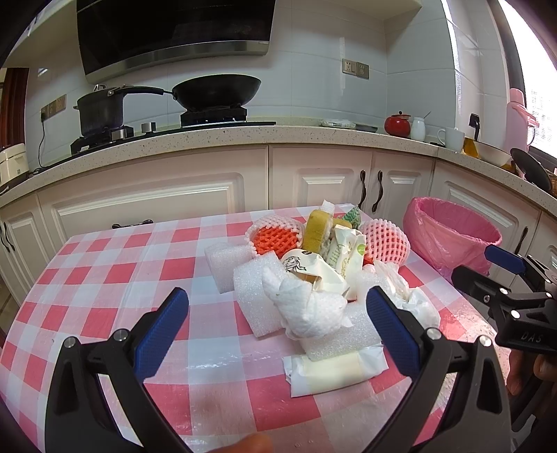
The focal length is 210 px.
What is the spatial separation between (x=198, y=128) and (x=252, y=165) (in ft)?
0.515

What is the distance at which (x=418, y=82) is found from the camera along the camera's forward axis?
71.6 cm

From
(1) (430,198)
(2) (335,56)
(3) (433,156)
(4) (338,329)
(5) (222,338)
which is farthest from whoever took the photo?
(2) (335,56)

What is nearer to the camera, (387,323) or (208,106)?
(387,323)

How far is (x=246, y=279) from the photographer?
206 mm

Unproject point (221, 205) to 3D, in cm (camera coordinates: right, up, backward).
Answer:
(-13.4, 5.8, -50.1)

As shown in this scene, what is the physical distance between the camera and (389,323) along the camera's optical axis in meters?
0.083

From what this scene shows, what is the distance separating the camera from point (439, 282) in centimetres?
27.4

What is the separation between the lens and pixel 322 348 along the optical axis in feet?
0.527

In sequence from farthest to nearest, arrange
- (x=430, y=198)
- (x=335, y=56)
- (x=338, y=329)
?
(x=335, y=56)
(x=430, y=198)
(x=338, y=329)

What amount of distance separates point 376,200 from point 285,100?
676 millimetres

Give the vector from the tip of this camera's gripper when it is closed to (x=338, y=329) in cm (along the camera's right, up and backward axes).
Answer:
(5.2, -5.0, -3.2)

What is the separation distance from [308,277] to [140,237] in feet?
1.234

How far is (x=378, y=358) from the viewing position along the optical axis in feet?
0.515

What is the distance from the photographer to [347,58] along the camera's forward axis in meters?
0.840

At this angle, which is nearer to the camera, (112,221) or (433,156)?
(112,221)

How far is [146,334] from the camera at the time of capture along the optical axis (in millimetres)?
68

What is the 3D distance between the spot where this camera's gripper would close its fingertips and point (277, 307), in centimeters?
3.4

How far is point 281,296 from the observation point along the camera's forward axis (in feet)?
0.497

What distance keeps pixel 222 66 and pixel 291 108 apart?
40.4 cm

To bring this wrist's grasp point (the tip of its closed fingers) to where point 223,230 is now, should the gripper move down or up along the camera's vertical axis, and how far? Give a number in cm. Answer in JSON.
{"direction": "up", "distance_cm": 3.2}

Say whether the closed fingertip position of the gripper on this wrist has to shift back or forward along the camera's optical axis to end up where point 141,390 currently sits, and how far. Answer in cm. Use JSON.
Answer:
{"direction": "back", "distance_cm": 8.9}

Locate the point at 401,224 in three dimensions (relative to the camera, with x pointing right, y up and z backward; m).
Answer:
(0.446, 0.017, -0.679)

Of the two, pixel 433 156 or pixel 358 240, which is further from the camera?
pixel 433 156

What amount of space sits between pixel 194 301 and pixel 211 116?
55.5 cm

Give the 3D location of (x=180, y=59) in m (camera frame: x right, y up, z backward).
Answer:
(-0.443, 0.774, -0.674)

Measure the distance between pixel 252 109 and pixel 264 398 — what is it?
1.051 metres
